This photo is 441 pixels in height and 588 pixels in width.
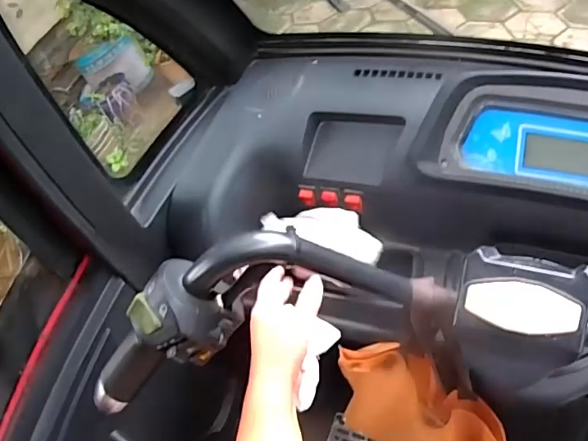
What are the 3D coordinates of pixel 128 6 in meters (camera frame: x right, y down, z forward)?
(-0.222, -0.267, 0.573)

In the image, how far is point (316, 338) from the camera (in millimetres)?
446

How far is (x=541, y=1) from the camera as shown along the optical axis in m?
2.084

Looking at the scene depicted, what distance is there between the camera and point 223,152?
25.73 inches

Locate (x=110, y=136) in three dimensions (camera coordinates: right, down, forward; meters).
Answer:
(-0.886, -0.409, 2.271)

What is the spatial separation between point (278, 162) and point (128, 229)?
206 millimetres

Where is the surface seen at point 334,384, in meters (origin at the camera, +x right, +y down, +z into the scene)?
(0.073, 0.320, 0.957)

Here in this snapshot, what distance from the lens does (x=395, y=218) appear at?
60.0cm

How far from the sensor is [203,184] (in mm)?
644

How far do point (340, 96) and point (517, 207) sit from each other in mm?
258

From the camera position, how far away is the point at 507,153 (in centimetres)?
50.5

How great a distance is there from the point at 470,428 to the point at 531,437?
0.181m

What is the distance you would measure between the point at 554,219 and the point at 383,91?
257 mm

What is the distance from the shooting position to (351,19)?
252.2cm

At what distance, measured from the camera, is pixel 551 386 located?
0.460 metres

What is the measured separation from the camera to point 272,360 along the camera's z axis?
16.31 inches
